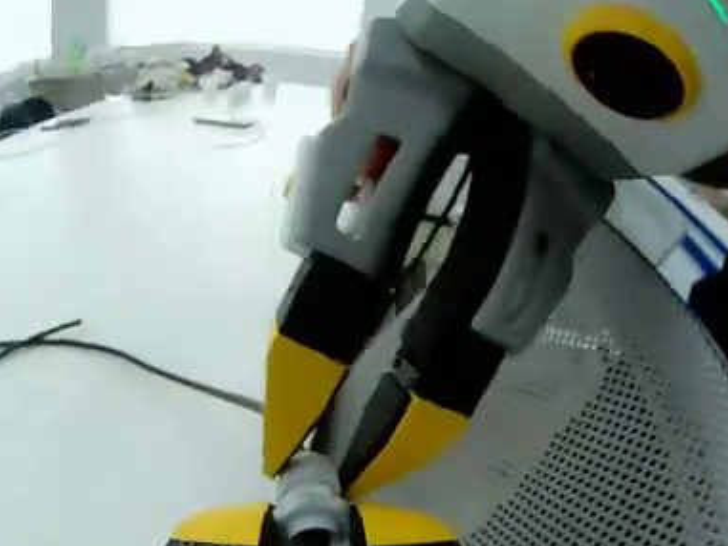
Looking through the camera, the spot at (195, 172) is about 0.679 meters away.
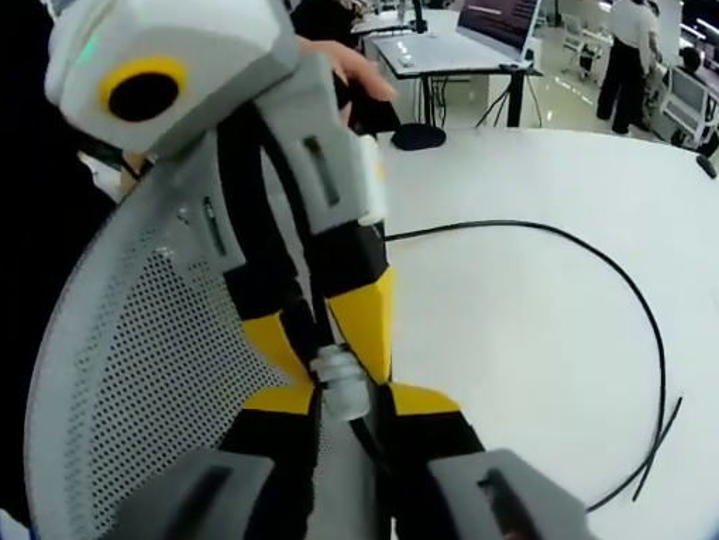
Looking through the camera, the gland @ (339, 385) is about 0.111 meters away.
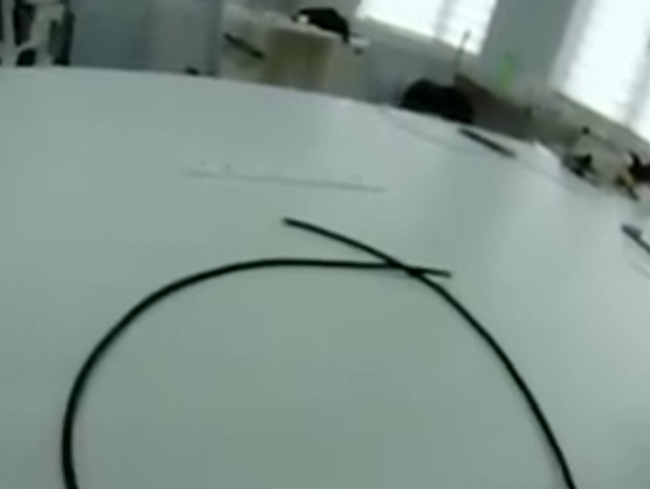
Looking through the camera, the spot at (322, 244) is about 0.563 meters away.
